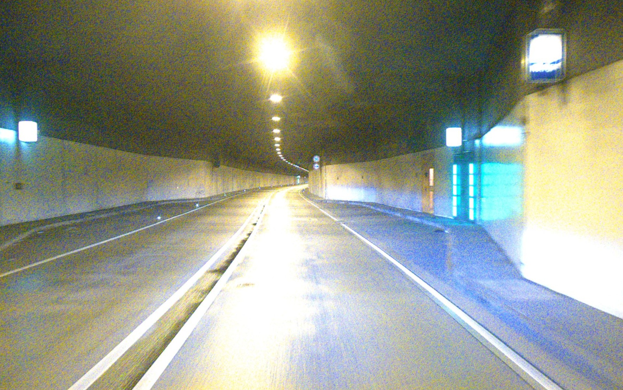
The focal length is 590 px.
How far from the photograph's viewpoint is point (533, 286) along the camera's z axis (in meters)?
7.86

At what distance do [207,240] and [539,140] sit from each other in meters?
9.54

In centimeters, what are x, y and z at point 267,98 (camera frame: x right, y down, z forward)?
(-196, -410, 2649)

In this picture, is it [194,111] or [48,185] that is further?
[194,111]

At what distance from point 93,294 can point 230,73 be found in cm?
1304

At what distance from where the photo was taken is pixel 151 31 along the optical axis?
14357 mm

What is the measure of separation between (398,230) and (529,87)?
983 cm

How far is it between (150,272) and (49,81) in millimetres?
14105

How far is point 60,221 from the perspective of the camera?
20368 millimetres

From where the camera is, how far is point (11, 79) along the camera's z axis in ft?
60.4

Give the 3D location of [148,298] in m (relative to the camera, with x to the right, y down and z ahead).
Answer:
(-2.15, 1.29, 7.91)

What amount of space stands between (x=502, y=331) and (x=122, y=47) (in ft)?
42.8

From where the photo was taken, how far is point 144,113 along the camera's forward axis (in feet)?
108

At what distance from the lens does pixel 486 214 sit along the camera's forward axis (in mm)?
17570

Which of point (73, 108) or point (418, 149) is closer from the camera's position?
point (73, 108)

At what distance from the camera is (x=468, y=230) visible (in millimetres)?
15556

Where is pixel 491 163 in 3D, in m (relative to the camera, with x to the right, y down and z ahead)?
(4.92, -0.81, 16.16)

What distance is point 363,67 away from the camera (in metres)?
18.8

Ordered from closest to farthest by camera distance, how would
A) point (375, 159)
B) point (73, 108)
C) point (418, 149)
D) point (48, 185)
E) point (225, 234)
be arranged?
point (225, 234) < point (48, 185) < point (73, 108) < point (418, 149) < point (375, 159)

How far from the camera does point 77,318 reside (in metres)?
6.81

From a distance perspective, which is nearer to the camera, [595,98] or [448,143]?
[595,98]

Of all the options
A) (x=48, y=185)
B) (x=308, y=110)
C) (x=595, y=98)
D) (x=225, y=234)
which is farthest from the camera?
(x=308, y=110)

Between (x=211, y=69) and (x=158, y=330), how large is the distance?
1395 cm
